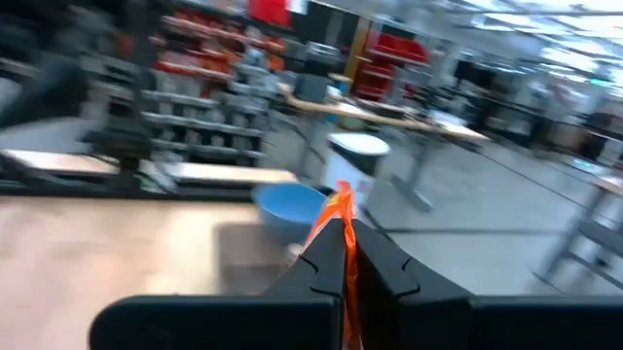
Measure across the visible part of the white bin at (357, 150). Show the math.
Actual size ≈ 37.5 cm
Edges: (327, 158), (374, 180)
Size in the image = sqrt((374 - 327)^2 + (180 - 158)^2) = 52 px
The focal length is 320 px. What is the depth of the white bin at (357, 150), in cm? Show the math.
Distance = focal length * actual size / size in the image = 320 * 37.5 / 52 = 230.8 cm
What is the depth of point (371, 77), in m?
5.024
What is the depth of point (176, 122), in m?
2.152
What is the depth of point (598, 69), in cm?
485.3
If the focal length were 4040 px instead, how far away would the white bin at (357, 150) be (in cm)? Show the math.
Distance = focal length * actual size / size in the image = 4040 * 37.5 / 52 = 2913.5 cm
